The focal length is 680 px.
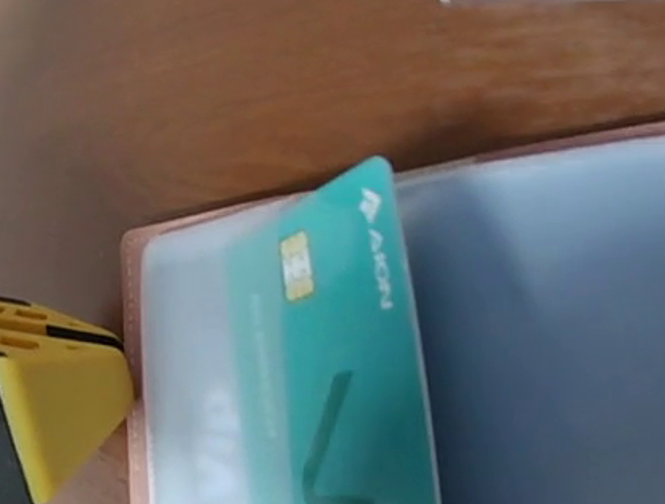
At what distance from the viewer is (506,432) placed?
0.105 metres

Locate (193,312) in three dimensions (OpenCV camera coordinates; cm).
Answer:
(-3.2, 1.4, 15.3)

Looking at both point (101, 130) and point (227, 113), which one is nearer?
point (227, 113)

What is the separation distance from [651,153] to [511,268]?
0.030 meters

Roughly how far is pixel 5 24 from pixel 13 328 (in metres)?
0.181

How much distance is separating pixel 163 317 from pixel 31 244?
9.1 cm

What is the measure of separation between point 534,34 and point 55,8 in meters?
0.191

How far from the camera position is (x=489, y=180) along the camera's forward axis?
112 millimetres

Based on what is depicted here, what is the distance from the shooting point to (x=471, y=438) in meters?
0.109

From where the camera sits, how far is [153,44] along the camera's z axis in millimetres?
183

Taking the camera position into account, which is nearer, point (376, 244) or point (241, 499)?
point (376, 244)

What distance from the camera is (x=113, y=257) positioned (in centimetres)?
18.8

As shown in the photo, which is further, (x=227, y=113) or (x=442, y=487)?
(x=227, y=113)

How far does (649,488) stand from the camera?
0.293 ft

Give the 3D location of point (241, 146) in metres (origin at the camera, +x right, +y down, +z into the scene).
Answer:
(-0.021, -0.024, 0.156)

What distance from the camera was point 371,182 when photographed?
108 millimetres

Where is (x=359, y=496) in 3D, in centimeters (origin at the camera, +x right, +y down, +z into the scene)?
(0.5, 4.1, 10.9)

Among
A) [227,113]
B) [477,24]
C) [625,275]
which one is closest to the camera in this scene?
[625,275]

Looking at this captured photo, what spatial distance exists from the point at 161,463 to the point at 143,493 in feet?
0.052

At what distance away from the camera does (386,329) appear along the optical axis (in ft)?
0.346

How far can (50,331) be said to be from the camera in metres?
0.153

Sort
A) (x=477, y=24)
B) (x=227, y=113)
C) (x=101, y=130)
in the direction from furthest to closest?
(x=101, y=130) > (x=227, y=113) > (x=477, y=24)

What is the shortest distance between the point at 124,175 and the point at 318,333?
9.6cm
